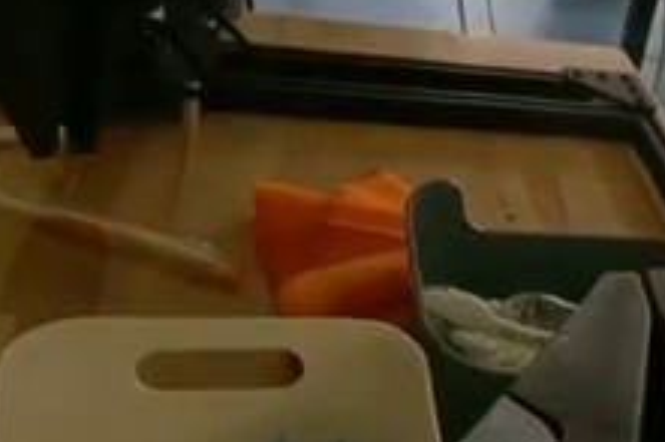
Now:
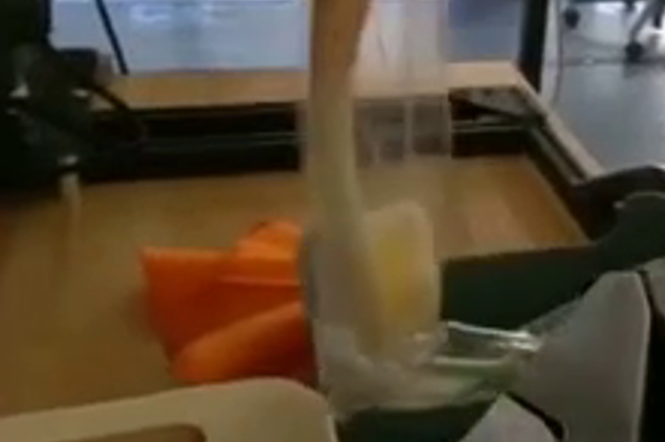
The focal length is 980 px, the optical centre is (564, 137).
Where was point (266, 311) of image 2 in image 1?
[366, 256]
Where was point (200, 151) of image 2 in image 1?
[316, 95]
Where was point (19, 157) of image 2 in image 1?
[150, 76]
